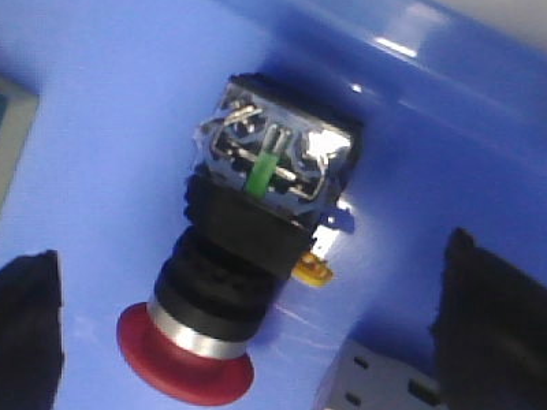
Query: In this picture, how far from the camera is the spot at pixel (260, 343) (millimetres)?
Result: It's 200mm away.
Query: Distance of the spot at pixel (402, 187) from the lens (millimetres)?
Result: Close to 179mm.
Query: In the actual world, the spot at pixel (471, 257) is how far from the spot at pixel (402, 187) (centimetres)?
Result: About 7.2cm.
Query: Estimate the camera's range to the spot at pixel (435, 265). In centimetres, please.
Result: Around 18.1cm.
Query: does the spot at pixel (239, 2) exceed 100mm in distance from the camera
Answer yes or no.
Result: Yes
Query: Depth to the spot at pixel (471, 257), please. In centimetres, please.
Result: Close to 10.8cm.
